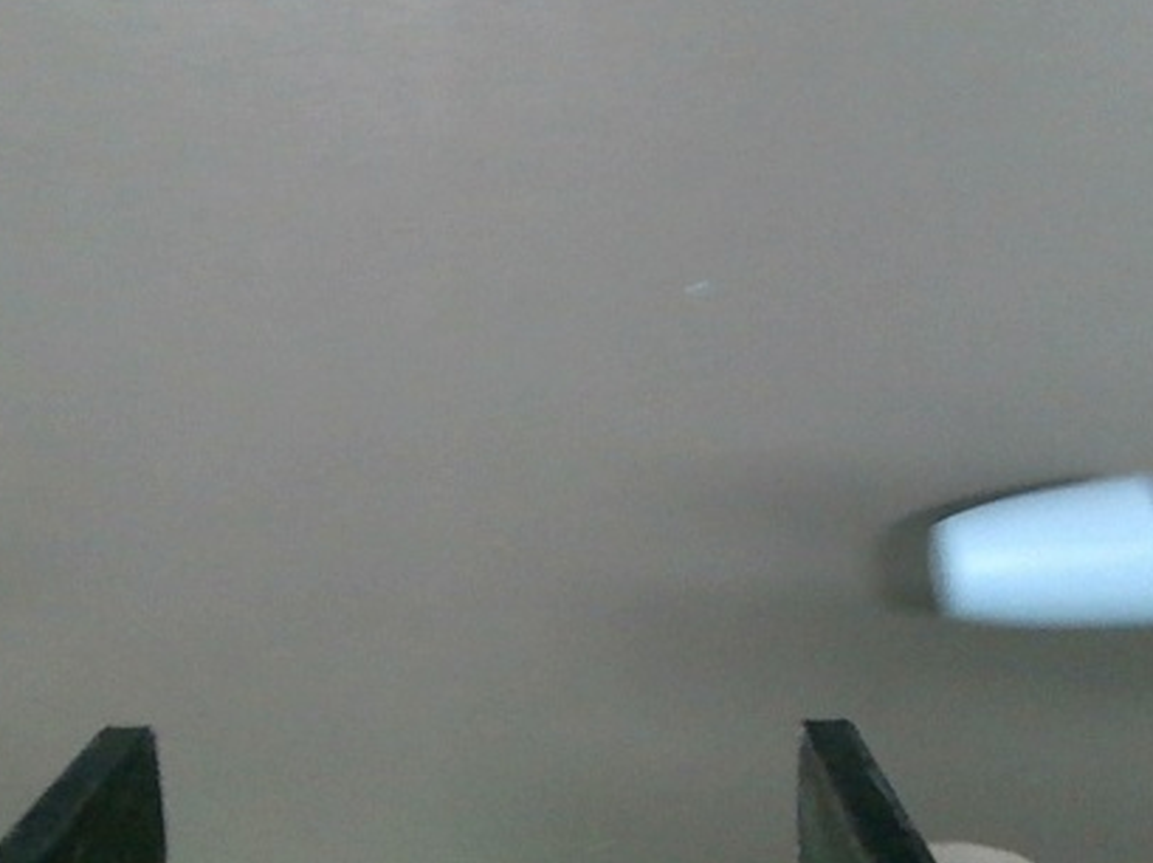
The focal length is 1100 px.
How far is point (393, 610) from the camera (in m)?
0.653
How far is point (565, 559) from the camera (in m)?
0.641
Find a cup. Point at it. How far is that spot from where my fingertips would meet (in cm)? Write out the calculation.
Where the fingertips would meet: pixel (484, 795), depth ≈ 16.4 cm
Cup: pixel (1058, 554), depth ≈ 56.2 cm
Forward = object depth - fingertip depth = 56.2 - 16.4 = 39.8 cm
Right of the fingertips ≈ 27.1 cm
Down from the fingertips ≈ 2.7 cm
Straight-line distance = √(forward² + right² + down²) = √(39.8² + 27.1² + 2.7²) = 48.2 cm
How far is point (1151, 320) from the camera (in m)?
0.598
